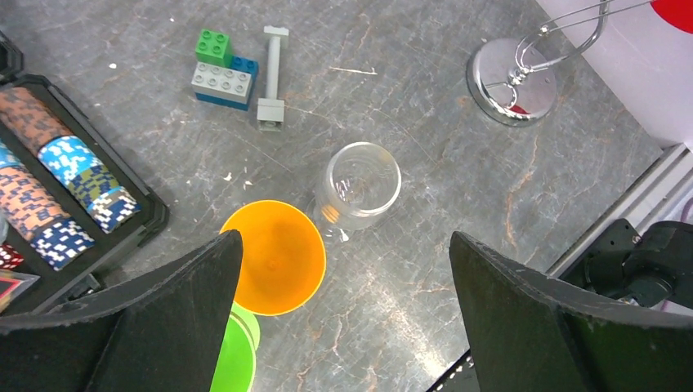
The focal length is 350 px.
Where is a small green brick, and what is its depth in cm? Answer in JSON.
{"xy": [212, 49], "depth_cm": 40.5}
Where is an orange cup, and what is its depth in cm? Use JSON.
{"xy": [284, 260], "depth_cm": 28.8}
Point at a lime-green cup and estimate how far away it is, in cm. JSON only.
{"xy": [234, 371], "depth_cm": 24.7}
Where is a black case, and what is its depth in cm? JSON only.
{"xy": [49, 291], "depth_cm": 32.5}
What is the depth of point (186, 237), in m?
0.408
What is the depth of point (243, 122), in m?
0.454
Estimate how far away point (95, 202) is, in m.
0.337
